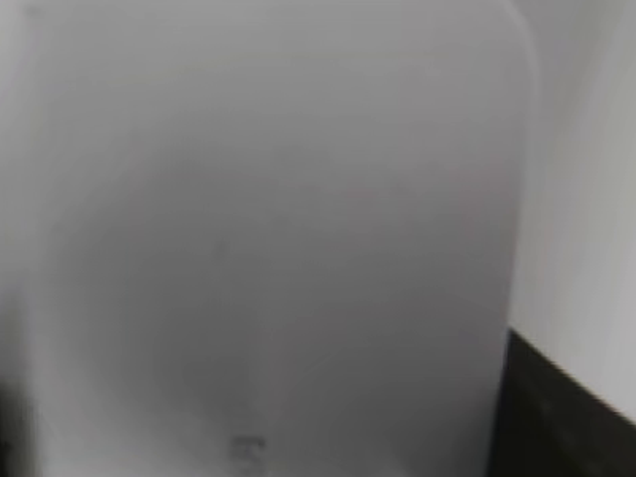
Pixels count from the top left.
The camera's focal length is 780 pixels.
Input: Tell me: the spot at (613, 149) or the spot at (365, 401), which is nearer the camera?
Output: The spot at (365, 401)
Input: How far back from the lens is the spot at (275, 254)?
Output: Approximately 8.5 cm
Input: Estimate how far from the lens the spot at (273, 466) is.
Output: Approximately 9.6 cm
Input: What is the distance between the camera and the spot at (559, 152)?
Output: Approximately 16.2 cm
